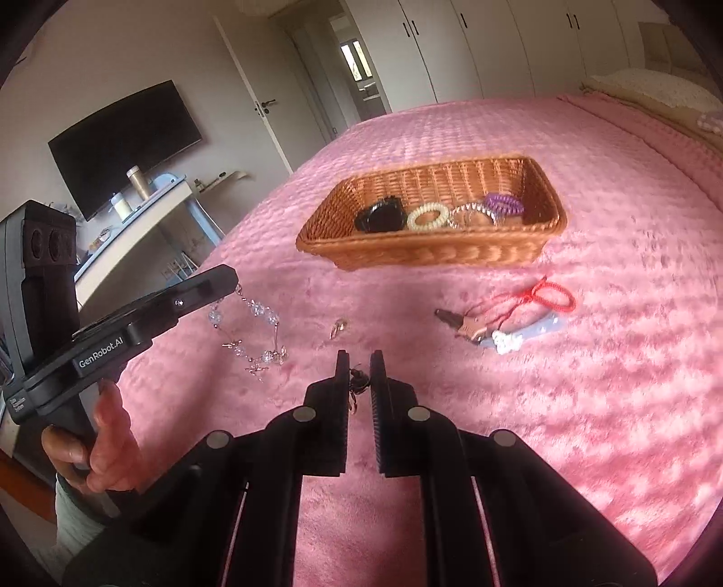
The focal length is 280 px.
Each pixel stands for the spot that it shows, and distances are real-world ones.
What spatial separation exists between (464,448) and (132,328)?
0.14 m

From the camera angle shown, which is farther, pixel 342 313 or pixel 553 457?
pixel 342 313

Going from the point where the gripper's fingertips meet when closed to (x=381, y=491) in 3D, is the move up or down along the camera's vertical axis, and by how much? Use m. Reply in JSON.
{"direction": "down", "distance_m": 0.094}

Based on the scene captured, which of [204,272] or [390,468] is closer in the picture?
[390,468]

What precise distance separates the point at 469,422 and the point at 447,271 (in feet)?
0.53

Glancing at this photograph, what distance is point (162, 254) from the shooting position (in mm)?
1348

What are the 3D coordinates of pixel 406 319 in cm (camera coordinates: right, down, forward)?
(4.2, 2.4, 25.4)

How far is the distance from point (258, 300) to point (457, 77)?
2075 mm

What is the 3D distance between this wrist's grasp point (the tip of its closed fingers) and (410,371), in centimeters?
9.7

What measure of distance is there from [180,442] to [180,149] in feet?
5.90

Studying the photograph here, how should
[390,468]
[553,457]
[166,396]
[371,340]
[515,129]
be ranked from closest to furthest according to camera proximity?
1. [390,468]
2. [553,457]
3. [371,340]
4. [166,396]
5. [515,129]

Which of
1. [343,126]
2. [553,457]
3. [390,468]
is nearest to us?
[390,468]

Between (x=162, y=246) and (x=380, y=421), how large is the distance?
1759mm

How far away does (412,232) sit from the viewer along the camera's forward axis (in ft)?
0.81

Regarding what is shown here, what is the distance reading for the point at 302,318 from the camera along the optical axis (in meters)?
0.30

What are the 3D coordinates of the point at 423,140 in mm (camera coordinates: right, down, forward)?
(168, -413, 656)

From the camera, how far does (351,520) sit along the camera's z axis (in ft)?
0.46

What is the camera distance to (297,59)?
2.67m

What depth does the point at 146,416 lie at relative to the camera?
0.875 ft

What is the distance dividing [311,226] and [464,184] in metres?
0.22

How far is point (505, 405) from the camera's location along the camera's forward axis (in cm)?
16.5

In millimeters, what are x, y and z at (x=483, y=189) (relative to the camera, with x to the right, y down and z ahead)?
(172, -146, 343)

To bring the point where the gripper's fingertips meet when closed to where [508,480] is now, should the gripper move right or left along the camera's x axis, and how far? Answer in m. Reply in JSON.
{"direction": "right", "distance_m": 0.034}

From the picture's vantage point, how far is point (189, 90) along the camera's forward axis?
1287mm

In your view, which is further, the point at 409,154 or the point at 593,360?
the point at 409,154

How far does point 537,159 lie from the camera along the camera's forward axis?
40.7 cm

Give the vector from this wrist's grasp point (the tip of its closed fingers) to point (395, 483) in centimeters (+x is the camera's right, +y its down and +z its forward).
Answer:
(2.2, 8.9, 2.3)
